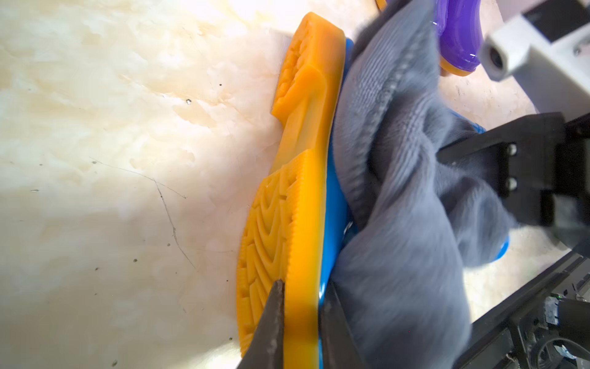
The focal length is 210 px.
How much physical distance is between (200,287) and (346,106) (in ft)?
0.43

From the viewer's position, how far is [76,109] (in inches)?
4.79

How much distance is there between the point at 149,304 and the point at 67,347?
0.116ft

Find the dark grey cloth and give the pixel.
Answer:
(399, 224)

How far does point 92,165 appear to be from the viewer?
0.392 ft

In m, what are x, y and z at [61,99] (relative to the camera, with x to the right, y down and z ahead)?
(-0.138, -0.042, 0.120)

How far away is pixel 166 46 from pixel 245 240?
5.60 inches

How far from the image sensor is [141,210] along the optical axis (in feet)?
0.41

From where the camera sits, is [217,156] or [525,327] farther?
[525,327]

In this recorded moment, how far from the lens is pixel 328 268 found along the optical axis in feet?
0.27

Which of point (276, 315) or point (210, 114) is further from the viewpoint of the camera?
point (210, 114)

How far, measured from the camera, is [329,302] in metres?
0.07

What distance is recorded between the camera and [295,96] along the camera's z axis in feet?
0.47

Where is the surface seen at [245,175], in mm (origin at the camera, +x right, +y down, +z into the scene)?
(-38, -2, 153)

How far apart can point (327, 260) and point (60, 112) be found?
167 mm

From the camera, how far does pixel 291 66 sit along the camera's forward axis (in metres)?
0.16

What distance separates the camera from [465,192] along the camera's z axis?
12.0cm

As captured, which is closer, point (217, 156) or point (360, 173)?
point (360, 173)
